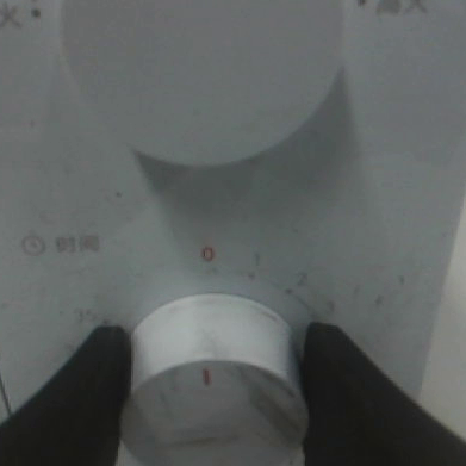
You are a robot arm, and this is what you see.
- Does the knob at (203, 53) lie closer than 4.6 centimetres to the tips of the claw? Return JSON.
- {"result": false}
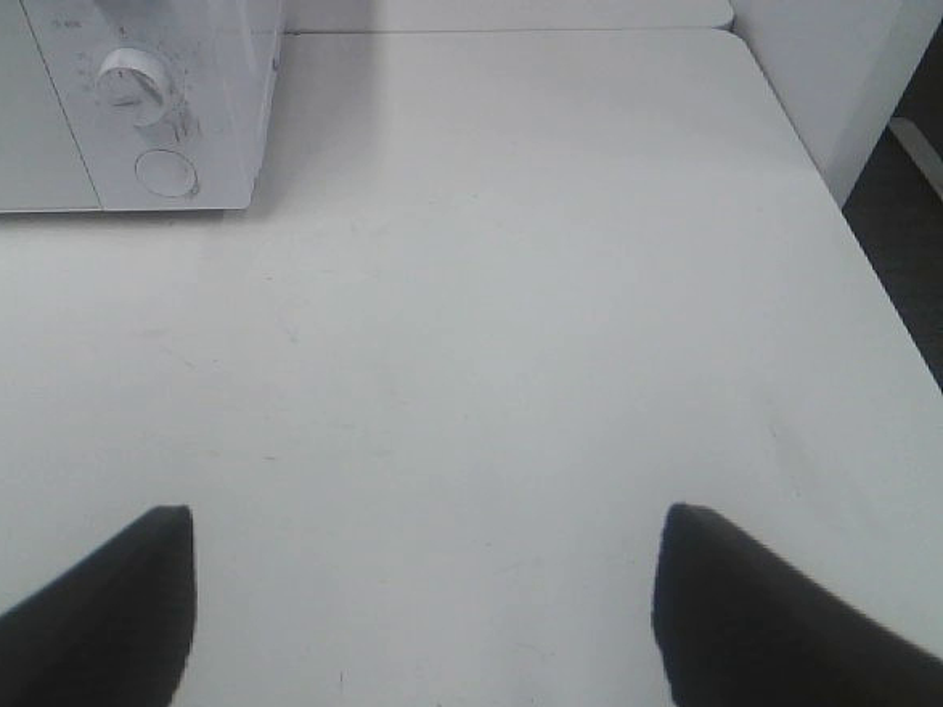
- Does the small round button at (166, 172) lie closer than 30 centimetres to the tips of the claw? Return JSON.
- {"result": false}
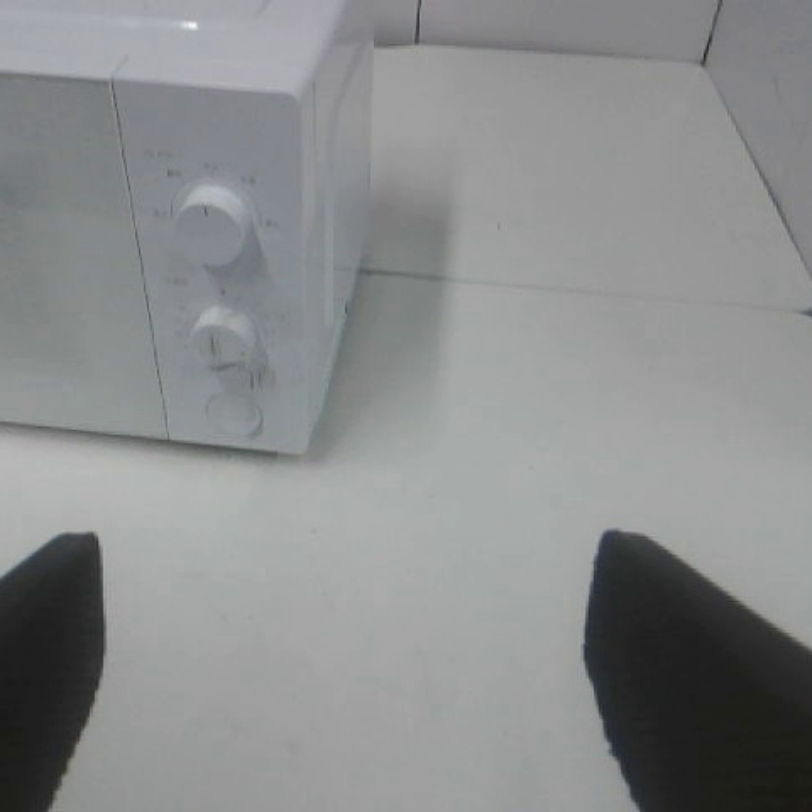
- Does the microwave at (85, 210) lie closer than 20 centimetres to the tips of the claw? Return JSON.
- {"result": false}
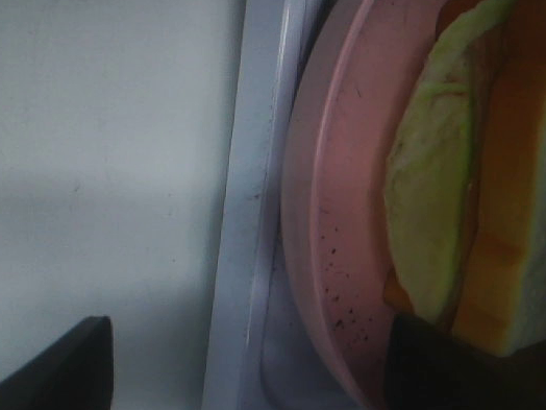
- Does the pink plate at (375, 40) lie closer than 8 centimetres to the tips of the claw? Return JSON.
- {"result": false}
